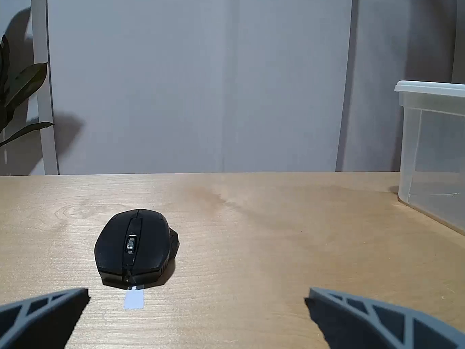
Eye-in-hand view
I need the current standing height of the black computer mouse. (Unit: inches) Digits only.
1.5
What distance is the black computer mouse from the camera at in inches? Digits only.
10.2
